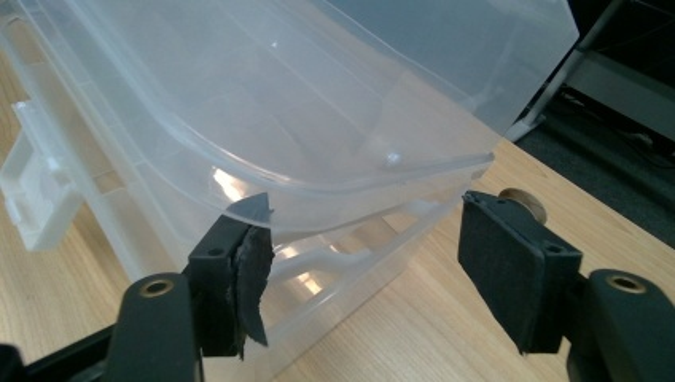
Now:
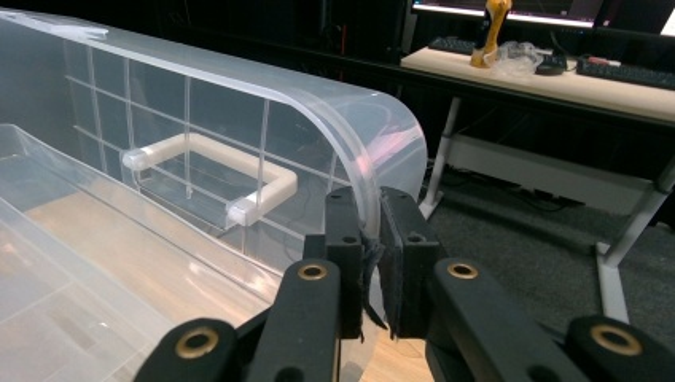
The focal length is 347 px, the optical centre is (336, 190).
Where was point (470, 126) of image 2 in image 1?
[613, 47]
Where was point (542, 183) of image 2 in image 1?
[673, 130]
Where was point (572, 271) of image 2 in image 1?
[660, 229]
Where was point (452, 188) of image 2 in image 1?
[557, 117]
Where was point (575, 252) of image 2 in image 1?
[673, 214]
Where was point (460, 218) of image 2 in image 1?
[556, 147]
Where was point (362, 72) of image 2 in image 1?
out of view
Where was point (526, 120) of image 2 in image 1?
out of view
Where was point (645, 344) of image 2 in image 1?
on the gripper
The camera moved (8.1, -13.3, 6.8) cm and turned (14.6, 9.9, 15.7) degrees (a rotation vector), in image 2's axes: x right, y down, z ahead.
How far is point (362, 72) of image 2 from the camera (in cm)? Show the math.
In image 1: out of view, so can't triangulate
Depth by eye ≈ 98.5 cm
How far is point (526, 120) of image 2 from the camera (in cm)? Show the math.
In image 1: out of view, so can't triangulate
Depth by eye ≈ 153.0 cm
